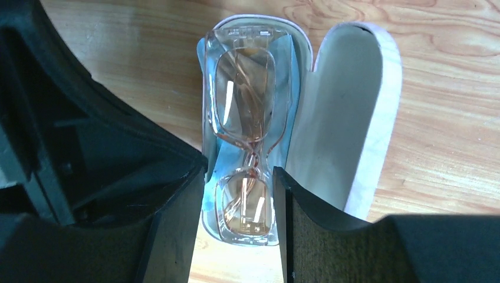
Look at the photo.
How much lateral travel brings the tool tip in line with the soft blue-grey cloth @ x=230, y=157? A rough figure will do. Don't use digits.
five millimetres left

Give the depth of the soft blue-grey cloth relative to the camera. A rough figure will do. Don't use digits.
one hundred fifty-five millimetres

